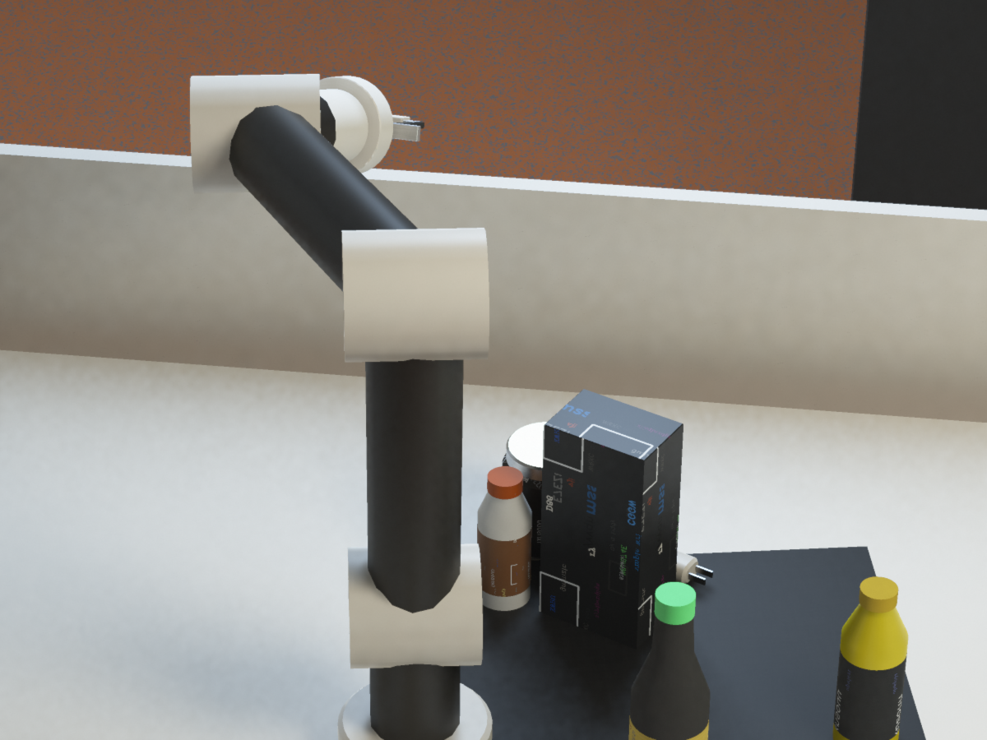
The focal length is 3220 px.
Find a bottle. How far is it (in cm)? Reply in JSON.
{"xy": [505, 541], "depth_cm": 270.3}
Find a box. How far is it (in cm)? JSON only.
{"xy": [609, 515], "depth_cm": 264.4}
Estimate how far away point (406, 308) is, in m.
2.25
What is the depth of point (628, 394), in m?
3.09
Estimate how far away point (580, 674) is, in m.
2.67
